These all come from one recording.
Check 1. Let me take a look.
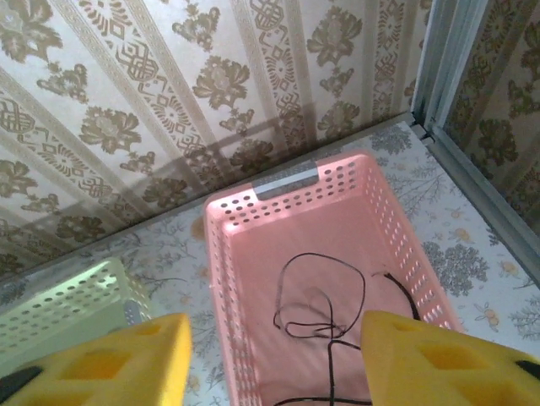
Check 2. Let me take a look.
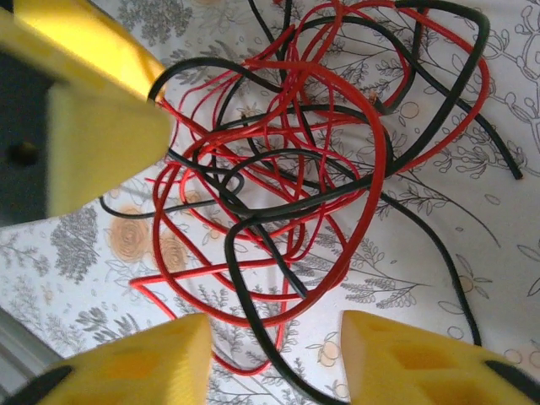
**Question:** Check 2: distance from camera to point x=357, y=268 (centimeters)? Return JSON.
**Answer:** {"value_cm": 17.3}

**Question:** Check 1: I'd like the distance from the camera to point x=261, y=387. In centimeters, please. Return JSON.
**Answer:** {"value_cm": 35.9}

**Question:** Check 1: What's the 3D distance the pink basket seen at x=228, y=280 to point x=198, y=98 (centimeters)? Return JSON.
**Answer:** {"value_cm": 21.8}

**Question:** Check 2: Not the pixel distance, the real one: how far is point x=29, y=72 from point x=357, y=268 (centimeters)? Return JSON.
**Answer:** {"value_cm": 15.5}

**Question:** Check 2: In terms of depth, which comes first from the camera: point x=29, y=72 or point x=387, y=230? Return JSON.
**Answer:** {"value": "point x=29, y=72"}

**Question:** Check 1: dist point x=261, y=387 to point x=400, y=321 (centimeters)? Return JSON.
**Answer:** {"value_cm": 32.8}

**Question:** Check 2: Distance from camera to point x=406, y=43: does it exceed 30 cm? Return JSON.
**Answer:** {"value": false}

